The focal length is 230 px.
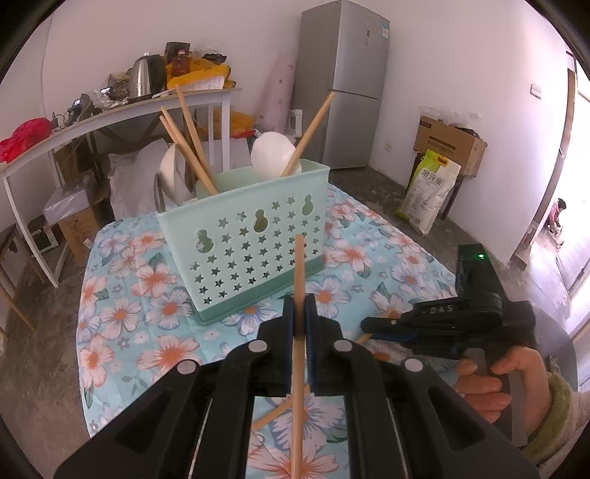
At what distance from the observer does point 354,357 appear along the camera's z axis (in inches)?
2.80

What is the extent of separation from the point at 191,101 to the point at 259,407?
0.849 m

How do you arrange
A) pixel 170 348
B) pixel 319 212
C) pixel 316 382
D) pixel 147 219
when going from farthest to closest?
pixel 147 219
pixel 319 212
pixel 170 348
pixel 316 382

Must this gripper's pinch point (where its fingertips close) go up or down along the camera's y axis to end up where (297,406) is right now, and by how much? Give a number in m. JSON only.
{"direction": "down", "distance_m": 0.048}

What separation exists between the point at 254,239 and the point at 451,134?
1.519m

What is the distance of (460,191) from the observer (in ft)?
4.467

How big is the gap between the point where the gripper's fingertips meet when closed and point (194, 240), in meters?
0.107

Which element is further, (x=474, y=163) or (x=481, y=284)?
(x=474, y=163)

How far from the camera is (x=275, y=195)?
8.26 inches

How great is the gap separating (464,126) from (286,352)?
5.459 feet

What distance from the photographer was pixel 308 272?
29.4 centimetres

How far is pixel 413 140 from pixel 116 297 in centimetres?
212.3

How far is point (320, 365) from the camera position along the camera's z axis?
0.071 metres

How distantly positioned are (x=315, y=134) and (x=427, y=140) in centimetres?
93.2

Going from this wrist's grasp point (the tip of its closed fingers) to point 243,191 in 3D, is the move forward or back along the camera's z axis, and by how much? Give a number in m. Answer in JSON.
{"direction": "forward", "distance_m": 0.056}

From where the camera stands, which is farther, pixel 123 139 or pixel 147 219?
pixel 123 139

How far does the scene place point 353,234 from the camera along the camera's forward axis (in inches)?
14.74

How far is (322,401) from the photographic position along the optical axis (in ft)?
0.565

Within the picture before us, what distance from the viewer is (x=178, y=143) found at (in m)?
0.186

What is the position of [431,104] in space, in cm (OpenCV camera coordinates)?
(109.3, -114.5, 129.5)

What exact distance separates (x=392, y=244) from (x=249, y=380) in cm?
37.0

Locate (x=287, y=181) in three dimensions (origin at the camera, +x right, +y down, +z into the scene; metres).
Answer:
(-0.007, -0.063, 0.209)

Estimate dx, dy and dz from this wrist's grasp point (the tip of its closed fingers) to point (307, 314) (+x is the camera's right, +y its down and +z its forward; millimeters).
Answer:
(6, -4, -28)

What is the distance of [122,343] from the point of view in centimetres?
18.0

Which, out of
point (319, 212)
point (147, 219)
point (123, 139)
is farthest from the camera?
point (123, 139)

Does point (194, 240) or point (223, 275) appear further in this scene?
point (223, 275)

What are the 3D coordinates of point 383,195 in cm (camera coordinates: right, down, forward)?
(70.4, -42.1, 167.7)
